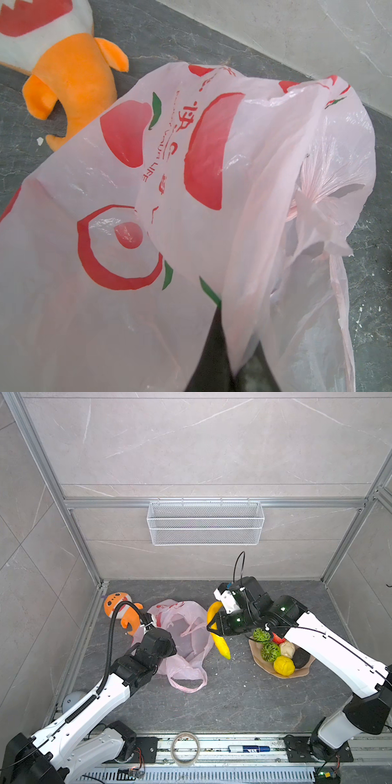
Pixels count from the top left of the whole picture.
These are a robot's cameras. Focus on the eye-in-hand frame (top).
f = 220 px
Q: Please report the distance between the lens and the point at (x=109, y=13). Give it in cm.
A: 38.5 cm
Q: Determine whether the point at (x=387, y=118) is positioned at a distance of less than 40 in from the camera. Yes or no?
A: yes
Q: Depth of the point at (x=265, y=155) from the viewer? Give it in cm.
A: 8.2 cm
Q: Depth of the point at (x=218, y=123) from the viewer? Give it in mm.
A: 104 mm
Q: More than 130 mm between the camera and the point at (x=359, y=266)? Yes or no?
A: yes
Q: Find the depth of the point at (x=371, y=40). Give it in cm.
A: 37.4 cm
